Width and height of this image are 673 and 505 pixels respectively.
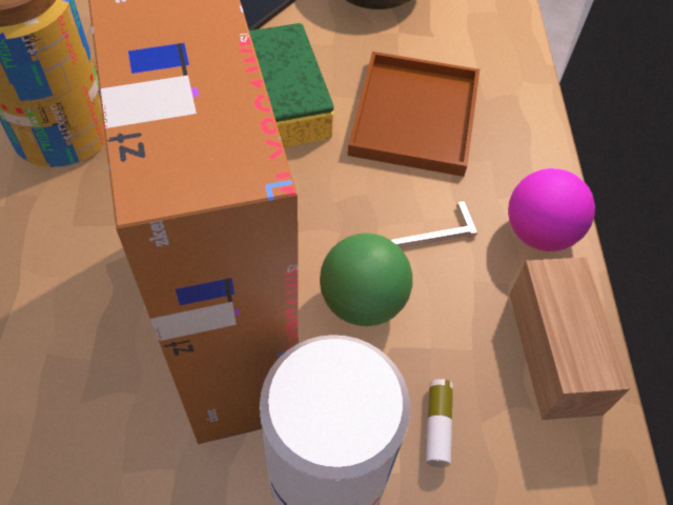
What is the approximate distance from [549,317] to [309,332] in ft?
0.490

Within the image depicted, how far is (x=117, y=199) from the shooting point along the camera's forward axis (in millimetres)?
235

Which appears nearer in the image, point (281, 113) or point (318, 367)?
point (318, 367)

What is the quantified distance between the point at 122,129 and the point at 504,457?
29.4 cm

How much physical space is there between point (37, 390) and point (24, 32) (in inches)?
8.53

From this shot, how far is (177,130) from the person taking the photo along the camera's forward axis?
0.829 ft

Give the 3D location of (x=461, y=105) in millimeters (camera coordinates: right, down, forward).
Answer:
(101, -118, 572)

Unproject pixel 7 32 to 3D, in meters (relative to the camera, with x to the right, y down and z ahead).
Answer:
(-0.196, -0.131, 0.418)

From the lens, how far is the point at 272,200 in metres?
0.239

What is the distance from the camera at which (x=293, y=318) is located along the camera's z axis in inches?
12.37

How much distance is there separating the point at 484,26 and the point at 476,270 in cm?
25.8

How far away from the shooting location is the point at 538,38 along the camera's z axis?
62.5cm

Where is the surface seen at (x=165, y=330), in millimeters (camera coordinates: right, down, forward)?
(-71, 33, 293)

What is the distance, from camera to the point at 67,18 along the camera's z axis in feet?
1.445

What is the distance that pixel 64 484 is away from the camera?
400 mm

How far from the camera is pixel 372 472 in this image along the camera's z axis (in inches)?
11.75

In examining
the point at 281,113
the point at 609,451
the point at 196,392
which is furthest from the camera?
the point at 281,113

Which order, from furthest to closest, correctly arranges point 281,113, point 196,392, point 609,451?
point 281,113 → point 609,451 → point 196,392

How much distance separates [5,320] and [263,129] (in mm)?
287

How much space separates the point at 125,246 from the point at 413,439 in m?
0.247

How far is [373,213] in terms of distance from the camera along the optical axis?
1.685 feet

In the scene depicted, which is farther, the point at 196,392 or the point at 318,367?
the point at 196,392
